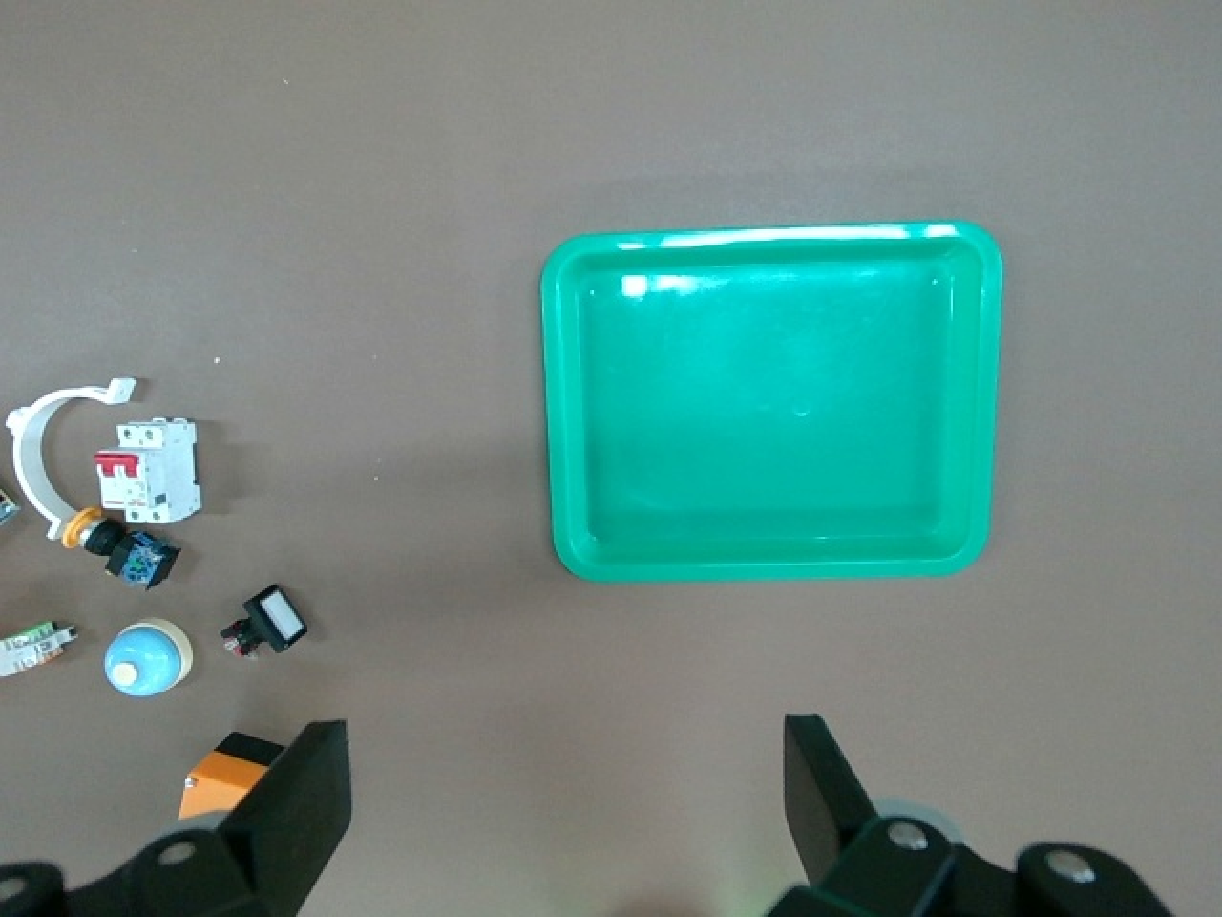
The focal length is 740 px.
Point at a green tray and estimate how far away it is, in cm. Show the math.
Location: (774, 396)
Edges: (548, 411), (996, 396)
Apparent size = √((996 - 548)² + (411 - 396)²) = 448 px
Physical size ≈ 33.3 cm
Depth = focal length · physical size / apparent size = 740 · 33.3 / 448 = 55.0 cm
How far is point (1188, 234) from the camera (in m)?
0.536
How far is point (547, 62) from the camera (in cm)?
53.8
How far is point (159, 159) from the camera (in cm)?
56.6
